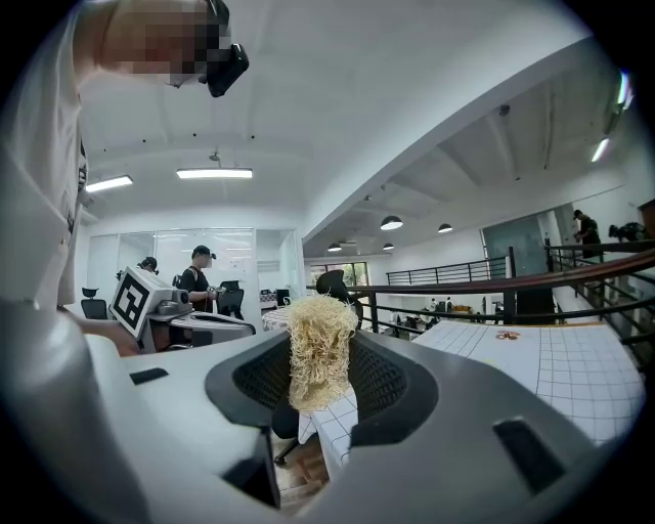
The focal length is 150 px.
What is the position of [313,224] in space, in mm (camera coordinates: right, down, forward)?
(-243, -670, 3084)

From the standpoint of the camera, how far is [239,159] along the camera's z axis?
2.52 meters

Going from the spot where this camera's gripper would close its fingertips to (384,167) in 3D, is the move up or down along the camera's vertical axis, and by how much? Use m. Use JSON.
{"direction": "up", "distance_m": 0.952}

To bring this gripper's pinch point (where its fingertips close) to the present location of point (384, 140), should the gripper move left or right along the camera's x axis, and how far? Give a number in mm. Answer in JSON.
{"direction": "right", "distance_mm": 605}

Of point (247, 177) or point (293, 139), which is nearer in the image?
point (247, 177)

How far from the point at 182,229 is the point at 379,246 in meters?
7.12

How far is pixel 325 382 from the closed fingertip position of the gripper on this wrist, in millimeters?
36

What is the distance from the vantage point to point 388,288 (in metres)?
1.50

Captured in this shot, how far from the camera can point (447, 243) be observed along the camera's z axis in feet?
17.79

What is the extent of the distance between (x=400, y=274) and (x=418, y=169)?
5414 mm

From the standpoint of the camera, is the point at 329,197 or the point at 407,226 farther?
the point at 407,226

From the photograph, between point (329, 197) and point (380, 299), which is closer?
point (329, 197)

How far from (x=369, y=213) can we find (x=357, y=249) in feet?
5.40

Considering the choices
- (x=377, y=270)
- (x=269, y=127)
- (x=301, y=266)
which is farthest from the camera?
(x=377, y=270)

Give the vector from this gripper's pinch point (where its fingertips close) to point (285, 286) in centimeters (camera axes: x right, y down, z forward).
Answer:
(-116.3, 76.3, 423.1)

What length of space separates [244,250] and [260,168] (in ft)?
5.89

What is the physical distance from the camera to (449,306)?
5.33m

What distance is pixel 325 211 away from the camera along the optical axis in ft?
8.46

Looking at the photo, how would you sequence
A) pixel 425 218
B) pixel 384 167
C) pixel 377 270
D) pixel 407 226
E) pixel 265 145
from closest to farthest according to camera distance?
1. pixel 384 167
2. pixel 265 145
3. pixel 425 218
4. pixel 407 226
5. pixel 377 270

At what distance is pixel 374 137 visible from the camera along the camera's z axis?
4.685 feet

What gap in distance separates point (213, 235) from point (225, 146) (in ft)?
5.87

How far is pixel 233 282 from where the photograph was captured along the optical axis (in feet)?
7.67

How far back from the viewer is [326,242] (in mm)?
6548

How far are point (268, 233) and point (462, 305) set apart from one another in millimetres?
7404

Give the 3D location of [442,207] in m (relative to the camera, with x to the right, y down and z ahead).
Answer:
(4.776, -2.065, 5.289)

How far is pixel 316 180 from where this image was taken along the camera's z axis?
288.6 centimetres

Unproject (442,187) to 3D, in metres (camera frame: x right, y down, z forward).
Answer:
(3.953, -2.367, 4.246)
